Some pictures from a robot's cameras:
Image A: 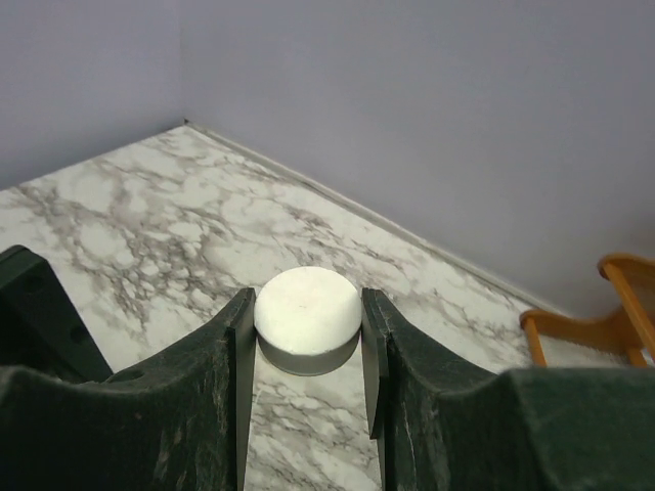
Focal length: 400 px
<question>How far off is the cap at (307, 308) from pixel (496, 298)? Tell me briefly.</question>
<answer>About 612 mm.</answer>
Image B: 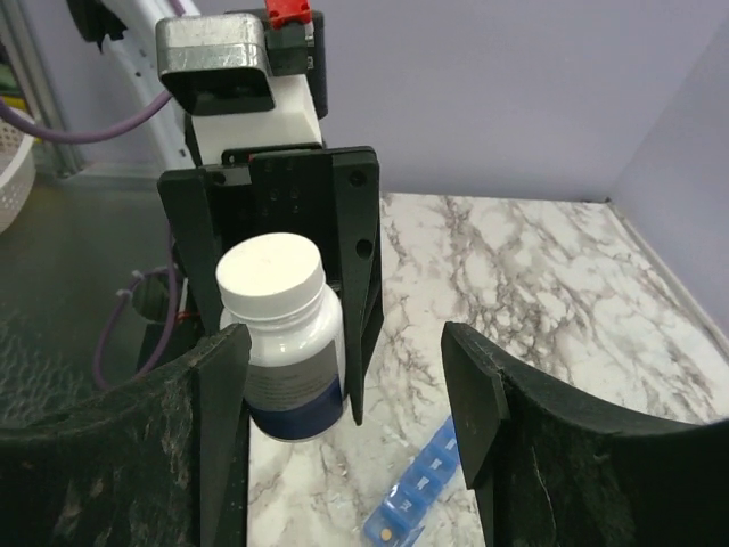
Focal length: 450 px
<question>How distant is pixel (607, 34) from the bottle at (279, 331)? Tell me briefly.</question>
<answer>Just about 800 mm.</answer>
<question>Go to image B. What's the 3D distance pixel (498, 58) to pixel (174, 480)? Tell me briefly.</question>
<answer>Roughly 777 mm in a straight line.</answer>
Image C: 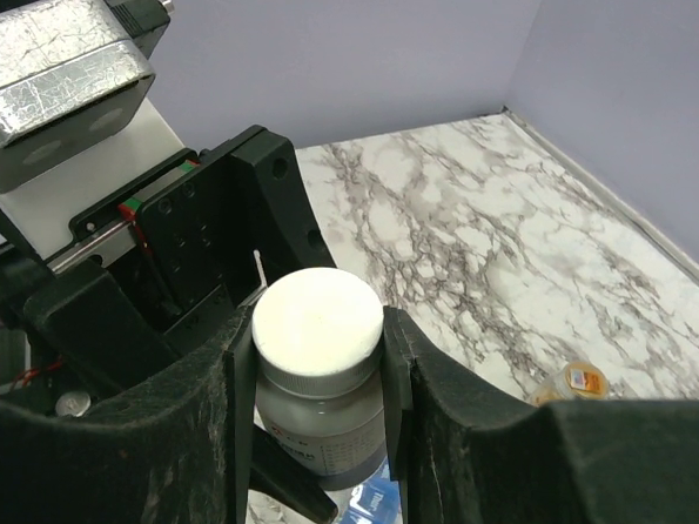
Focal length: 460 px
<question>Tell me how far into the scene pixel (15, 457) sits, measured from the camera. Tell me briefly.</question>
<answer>Roughly 40 mm from the viewpoint.</answer>
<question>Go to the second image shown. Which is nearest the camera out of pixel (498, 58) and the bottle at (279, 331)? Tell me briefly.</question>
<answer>Closer: the bottle at (279, 331)</answer>
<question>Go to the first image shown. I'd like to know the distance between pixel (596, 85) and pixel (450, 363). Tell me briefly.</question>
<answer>Roughly 582 mm in a straight line.</answer>
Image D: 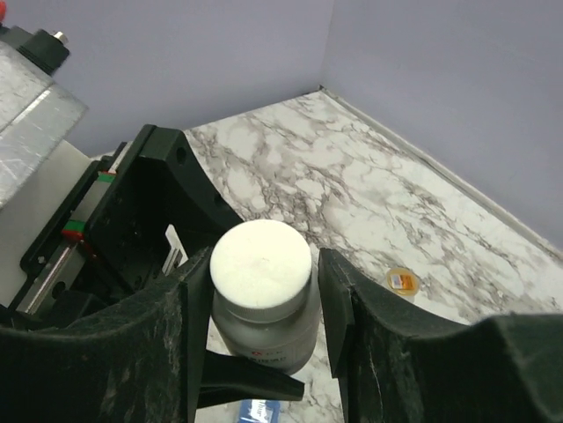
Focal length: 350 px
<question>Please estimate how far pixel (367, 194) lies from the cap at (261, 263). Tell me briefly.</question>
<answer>About 526 mm, straight-line.</answer>
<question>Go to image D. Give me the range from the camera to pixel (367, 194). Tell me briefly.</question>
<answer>The camera is 628 mm from pixel (367, 194).</answer>
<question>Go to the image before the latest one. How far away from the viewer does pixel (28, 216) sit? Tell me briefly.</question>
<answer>131 mm.</answer>
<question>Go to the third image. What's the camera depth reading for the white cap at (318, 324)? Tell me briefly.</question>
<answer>Roughly 134 mm from the viewpoint.</answer>
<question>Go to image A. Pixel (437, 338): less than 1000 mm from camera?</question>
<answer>yes</answer>
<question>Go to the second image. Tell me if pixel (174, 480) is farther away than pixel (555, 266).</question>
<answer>no</answer>
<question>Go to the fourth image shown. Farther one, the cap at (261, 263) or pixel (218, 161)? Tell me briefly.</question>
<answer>pixel (218, 161)</answer>
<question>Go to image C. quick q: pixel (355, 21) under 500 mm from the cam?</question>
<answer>no</answer>
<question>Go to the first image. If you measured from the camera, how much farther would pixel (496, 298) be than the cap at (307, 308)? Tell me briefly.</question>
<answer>Estimated 535 mm.</answer>
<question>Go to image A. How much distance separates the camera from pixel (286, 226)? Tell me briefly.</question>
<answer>Depth: 700 mm.</answer>
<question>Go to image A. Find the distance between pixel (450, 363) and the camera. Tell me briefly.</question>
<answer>It's 79 mm away.</answer>
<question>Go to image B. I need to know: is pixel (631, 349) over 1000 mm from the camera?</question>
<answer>no</answer>
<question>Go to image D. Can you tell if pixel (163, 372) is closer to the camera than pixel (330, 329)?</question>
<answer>yes</answer>
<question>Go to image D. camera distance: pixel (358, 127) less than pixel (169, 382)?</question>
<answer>no</answer>
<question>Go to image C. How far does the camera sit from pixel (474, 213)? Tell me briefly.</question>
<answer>About 671 mm.</answer>
